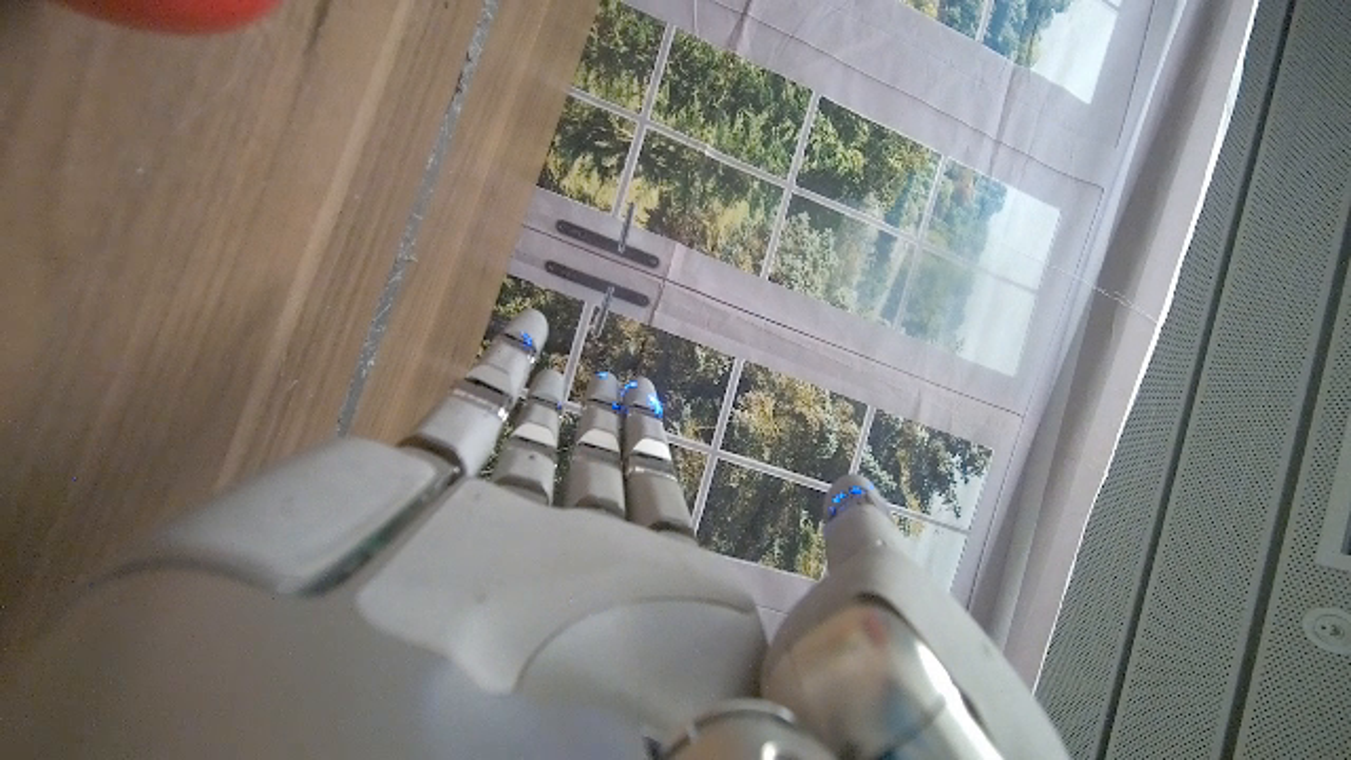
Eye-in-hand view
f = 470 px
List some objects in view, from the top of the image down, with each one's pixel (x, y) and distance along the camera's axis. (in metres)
1. window print curtain: [929, 250]; 0.643 m
2. grey perforated metal panel: [1081, 672]; 1.203 m

